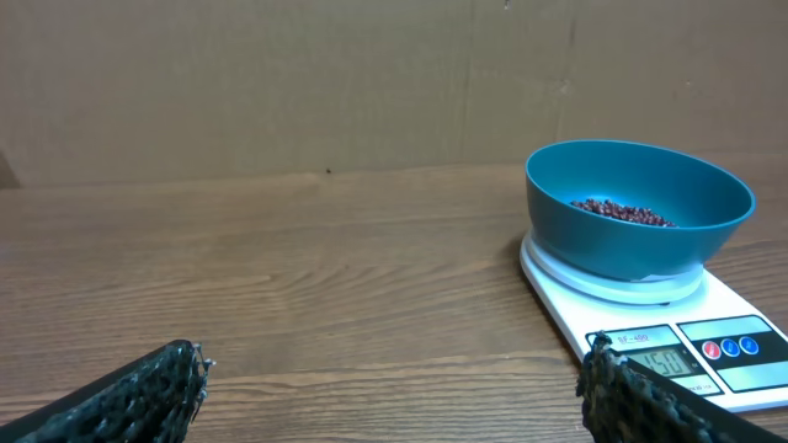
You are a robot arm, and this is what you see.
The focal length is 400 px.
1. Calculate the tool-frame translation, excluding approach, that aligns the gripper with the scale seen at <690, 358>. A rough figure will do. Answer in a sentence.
The sideways and vertical offset from the gripper's axis to the scale seen at <690, 358> is 20 centimetres right and 13 centimetres down.
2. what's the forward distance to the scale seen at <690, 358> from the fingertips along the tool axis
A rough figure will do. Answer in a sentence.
The axial distance from the jaws to the scale seen at <690, 358> is 13 centimetres.
